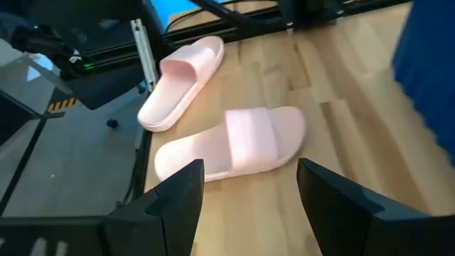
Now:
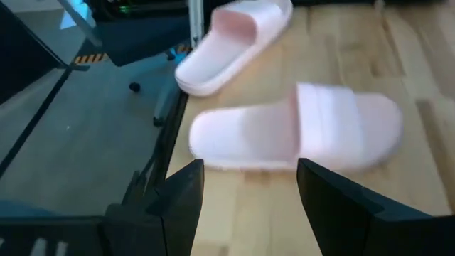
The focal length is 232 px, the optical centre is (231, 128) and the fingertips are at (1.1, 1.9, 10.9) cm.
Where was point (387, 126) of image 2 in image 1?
[295, 130]
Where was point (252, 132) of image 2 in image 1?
[203, 152]
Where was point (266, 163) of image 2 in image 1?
[214, 175]
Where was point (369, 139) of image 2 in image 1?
[283, 143]
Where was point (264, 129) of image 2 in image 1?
[210, 149]
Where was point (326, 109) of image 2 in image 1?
[247, 126]
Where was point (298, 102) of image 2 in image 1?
[227, 124]
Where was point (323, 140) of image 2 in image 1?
[247, 151]
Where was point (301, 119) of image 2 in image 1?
[229, 138]
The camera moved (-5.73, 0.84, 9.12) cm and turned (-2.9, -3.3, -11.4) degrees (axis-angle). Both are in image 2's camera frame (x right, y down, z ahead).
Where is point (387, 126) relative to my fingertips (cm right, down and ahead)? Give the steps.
Same point in image 1: (295, 130)
Lens distortion: small
Corrected for the turn = (295, 130) rotated by (2.9, 3.3, 11.4) degrees = (309, 132)
Parallax in x = 309 - 387 = -78 px
Pixels from centre = 309 - 231 = 78 px
Depth = (focal length · move right - pixels from centre · move ahead) / parallax = (232 · (-5.73) - 78 · 9.12) / (-78) = (-1329.36 - 711.36) / (-78) = -2040.72 / (-78) = 26.2 cm
Right of the camera = (x - centre x) · depth / focal length = (387 - 231) · 26.2 / 232 = 17.6 cm
Down from the camera = (y - centre y) · depth / focal length = (126 - 128) · 26.2 / 232 = -0.2 cm
Offset = (right, down, depth) - fingertips = (17.6, -0.2, 26.2) - (1.1, 1.9, 10.9) = (16.5, -2.1, 15.3) cm
Would the fingertips close on that exact spot? no
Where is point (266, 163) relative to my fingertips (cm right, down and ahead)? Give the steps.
Same point in image 1: (214, 175)
Lens distortion: small
Corrected for the turn = (214, 175) rotated by (2.9, 3.3, 11.4) degrees = (220, 160)
Parallax in x = 220 - 266 = -46 px
Pixels from centre = 220 - 231 = -11 px
Depth = (focal length · move right - pixels from centre · move ahead) / parallax = (232 · (-5.73) - (-11) · 9.12) / (-46) = (-1329.36 - (-100.32)) / (-46) = -1229.04 / (-46) = 26.7 cm
Right of the camera = (x - centre x) · depth / focal length = (266 - 231) · 26.7 / 232 = 4.0 cm
Down from the camera = (y - centre y) · depth / focal length = (163 - 128) · 26.7 / 232 = 4.0 cm
Offset = (right, down, depth) - fingertips = (4.0, 4.0, 26.7) - (1.1, 1.9, 10.9) = (2.9, 2.1, 15.8) cm
Would the fingertips close on that exact spot? no
